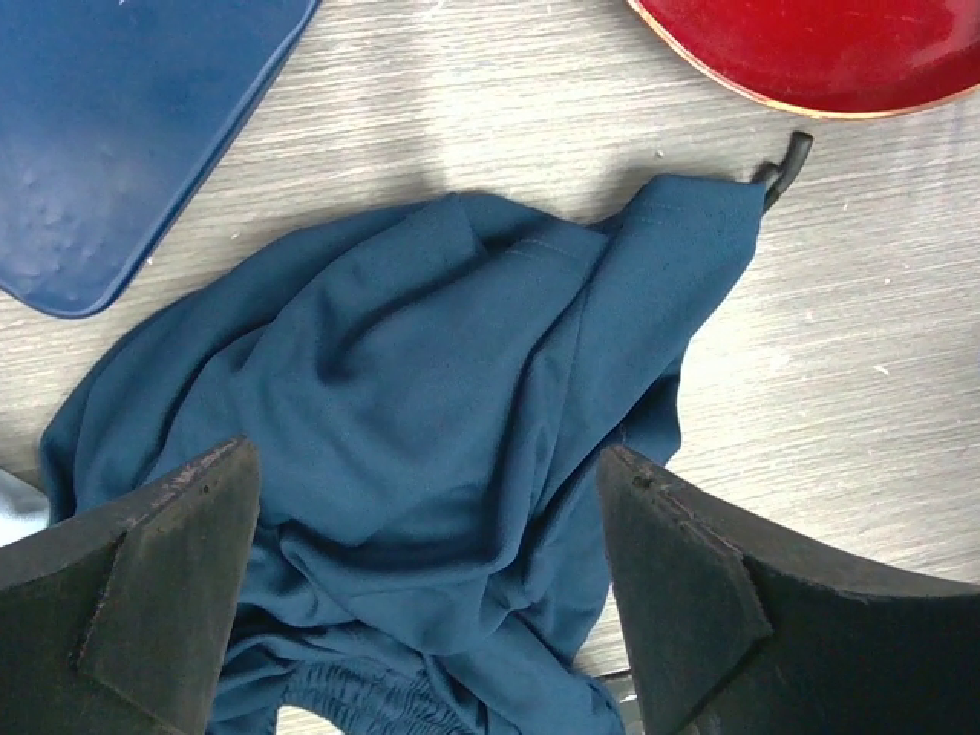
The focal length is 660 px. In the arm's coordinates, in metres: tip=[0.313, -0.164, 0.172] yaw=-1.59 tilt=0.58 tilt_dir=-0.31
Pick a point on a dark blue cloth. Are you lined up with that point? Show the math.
Dark blue cloth: at (434, 348)
Spot straight below the gripper: (374, 322)
Offset right in the image: about 0.022 m
Offset up in the image: about -0.011 m
Image right, in the arm's axes = (cos(yaw), sin(yaw)) = (cos(-1.59), sin(-1.59)) = (-0.019, -1.000)
Image up, in the arm's axes = (-sin(yaw), cos(yaw)) = (1.000, -0.019)
Move = offset right * image right + offset up * image up = 0.022 * (-0.019, -1.000) + (-0.011) * (1.000, -0.019) = (-0.011, -0.022) m
New position = tip + move = (0.313, -0.164) + (-0.011, -0.022) = (0.302, -0.186) m
Length of the move = sqrt((-0.011)^2 + (-0.022)^2) = 0.025 m
Lined up (within 0.02 m)? 0.025 >= 0.02, so no
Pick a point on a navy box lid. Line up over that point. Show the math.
Navy box lid: at (23, 123)
Spot straight below the gripper: (374, 322)
Offset right in the image: about -0.124 m
Offset up in the image: about 0.074 m
Image right, in the arm's axes = (cos(yaw), sin(yaw)) = (cos(-1.59), sin(-1.59)) = (-0.019, -1.000)
Image up, in the arm's axes = (-sin(yaw), cos(yaw)) = (1.000, -0.019)
Move = offset right * image right + offset up * image up = -0.124 * (-0.019, -1.000) + 0.074 * (1.000, -0.019) = (0.076, 0.123) m
New position = tip + move = (0.313, -0.164) + (0.076, 0.123) = (0.389, -0.041) m
Length of the move = sqrt(0.076^2 + 0.123^2) = 0.145 m
Lined up before moving (within 0.02 m)? 0.145 >= 0.02, so no
